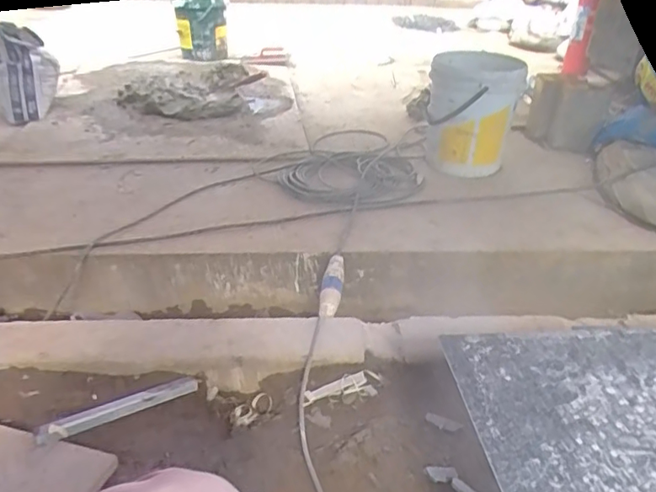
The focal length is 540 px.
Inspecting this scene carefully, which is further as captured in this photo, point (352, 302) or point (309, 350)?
point (352, 302)

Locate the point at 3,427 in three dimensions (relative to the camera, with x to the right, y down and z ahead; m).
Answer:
(-0.548, 0.307, 0.914)

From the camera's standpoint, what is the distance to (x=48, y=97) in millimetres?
2317

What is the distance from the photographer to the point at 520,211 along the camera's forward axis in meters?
1.645

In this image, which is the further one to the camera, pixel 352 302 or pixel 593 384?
pixel 352 302

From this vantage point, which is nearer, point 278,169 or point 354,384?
point 354,384

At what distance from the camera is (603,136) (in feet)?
6.804

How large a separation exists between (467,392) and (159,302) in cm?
97.8

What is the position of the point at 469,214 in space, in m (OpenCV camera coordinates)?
(0.420, -0.094, 1.605)

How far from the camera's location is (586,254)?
1.466 m

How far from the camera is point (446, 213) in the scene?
1.603m

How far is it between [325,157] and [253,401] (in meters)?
1.043

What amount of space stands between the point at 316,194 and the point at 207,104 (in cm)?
98.2

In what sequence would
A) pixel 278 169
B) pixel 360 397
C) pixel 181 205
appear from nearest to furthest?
pixel 360 397, pixel 181 205, pixel 278 169

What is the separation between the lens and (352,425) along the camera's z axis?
941mm

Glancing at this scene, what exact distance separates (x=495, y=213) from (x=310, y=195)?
0.558 metres

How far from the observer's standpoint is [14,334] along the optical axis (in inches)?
42.68

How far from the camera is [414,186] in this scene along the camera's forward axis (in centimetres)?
176.0

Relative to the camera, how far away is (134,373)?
1048 millimetres

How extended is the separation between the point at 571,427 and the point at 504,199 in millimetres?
1115

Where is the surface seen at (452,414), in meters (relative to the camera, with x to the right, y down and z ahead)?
(0.216, 0.293, 0.938)

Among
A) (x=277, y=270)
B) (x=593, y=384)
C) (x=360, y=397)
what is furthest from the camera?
(x=277, y=270)

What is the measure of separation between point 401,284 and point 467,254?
0.196 meters
